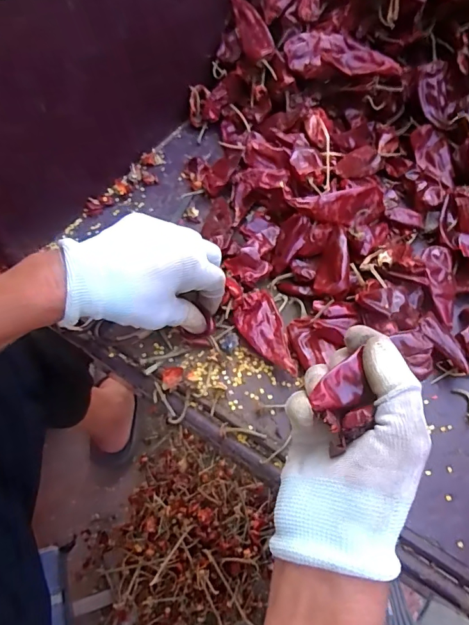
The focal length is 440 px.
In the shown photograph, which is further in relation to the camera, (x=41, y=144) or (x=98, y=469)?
(x=98, y=469)

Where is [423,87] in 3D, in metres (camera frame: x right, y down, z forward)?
(0.205, -0.242, 0.466)

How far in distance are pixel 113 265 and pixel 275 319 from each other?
15.1 centimetres

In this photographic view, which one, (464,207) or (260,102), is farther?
(260,102)

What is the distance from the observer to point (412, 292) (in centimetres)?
39.0

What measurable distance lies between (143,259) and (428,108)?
359 mm

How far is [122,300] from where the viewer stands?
31.7 cm

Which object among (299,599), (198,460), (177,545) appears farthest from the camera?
(198,460)

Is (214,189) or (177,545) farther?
(177,545)

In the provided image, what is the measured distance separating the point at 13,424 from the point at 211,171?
0.33 metres

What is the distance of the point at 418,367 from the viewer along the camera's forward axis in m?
0.24

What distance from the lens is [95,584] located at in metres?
0.68

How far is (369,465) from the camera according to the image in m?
0.21

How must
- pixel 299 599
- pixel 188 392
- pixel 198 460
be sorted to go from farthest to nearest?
pixel 198 460 → pixel 188 392 → pixel 299 599

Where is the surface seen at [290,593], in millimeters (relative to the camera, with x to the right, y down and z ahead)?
(29, 142, 212)

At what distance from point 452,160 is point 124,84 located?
35.7cm

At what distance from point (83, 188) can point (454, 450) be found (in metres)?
0.46

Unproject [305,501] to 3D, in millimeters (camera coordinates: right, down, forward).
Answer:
(38, 100, 224)

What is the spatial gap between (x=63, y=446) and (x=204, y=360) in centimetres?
51.7

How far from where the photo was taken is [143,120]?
524mm

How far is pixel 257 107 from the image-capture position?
0.53 meters

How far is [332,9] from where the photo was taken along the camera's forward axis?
1.613ft

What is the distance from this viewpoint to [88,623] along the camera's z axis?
65.6cm
